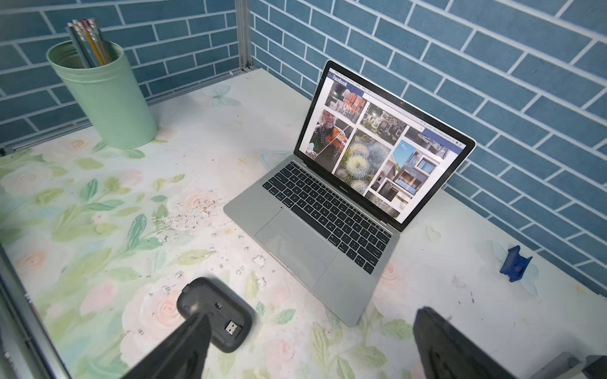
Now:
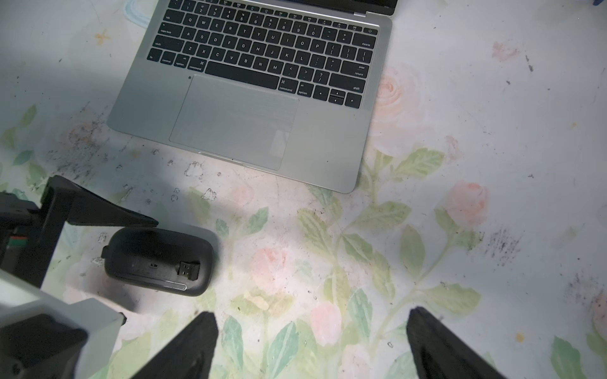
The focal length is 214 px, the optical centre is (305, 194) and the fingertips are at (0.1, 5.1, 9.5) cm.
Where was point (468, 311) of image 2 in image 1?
out of view
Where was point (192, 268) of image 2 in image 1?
[236, 329]
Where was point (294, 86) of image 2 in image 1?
[337, 242]
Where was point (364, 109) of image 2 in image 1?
[373, 276]
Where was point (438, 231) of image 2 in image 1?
out of view
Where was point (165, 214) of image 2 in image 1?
[227, 280]
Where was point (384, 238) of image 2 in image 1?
[365, 374]
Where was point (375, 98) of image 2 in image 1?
[381, 273]
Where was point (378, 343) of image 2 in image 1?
out of view
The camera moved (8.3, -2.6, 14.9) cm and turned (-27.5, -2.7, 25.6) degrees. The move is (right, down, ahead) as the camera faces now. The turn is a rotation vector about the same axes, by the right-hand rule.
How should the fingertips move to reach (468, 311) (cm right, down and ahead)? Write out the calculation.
In image 1: out of view, so can't triangulate
Depth by eye ≈ 21.3 cm
Right of the camera ≈ 16.3 cm
Down from the camera ≈ 10.8 cm
From the fingertips = (right, down, depth) - fingertips = (16.3, 10.8, 21.3) - (0.1, 5.1, 9.5) = (16.2, 5.7, 11.8) cm
Between the fingers? no
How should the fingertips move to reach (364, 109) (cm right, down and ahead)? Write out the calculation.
In image 1: (373, 276)
Lens distortion: small, but non-square pixels can throw off triangulation
Depth by eye ≈ 24.9 cm
Right of the camera ≈ 6.8 cm
Down from the camera ≈ -9.3 cm
From the fingertips = (right, down, depth) - fingertips = (6.8, -9.3, 24.9) - (0.1, 5.1, 9.5) = (6.7, -14.4, 15.4) cm
Between the fingers? no
